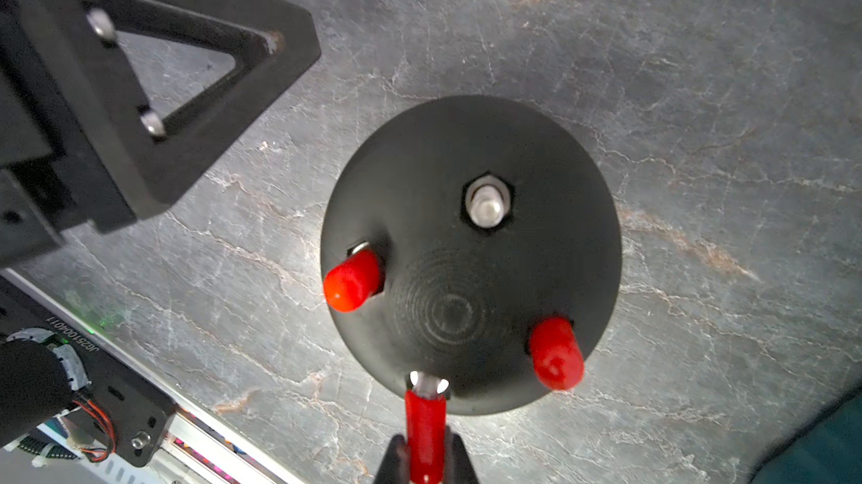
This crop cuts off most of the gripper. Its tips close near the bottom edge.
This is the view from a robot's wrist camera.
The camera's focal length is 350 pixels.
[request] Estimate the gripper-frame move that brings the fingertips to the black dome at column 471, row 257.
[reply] 1.3 centimetres to the right / 4.6 centimetres up / 2.2 centimetres forward.
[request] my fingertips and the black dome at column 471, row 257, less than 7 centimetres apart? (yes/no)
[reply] Yes.
